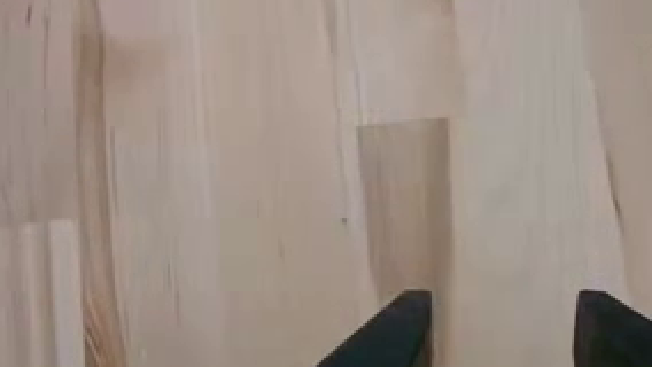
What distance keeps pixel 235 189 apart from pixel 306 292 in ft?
0.14

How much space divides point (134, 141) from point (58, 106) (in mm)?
29

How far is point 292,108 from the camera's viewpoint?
257 millimetres

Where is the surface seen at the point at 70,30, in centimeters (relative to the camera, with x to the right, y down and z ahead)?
(-8.6, -5.2, 27.4)

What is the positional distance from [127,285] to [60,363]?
3.2cm

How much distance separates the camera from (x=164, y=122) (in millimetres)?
262

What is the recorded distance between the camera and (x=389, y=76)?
255mm

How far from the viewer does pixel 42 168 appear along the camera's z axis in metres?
0.27

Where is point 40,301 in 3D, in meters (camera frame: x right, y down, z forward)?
(-0.090, 0.038, 0.256)

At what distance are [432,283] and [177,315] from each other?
8.3 centimetres

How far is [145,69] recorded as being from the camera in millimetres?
267

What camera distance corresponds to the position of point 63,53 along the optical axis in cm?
27.2

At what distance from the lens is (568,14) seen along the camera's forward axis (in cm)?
25.0

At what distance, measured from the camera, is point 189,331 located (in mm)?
247

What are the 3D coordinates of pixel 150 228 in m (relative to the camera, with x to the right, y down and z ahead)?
(-0.056, 0.015, 0.256)

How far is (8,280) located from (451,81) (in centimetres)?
15.9

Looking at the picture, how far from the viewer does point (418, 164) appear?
0.812ft

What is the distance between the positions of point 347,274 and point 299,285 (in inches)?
0.63
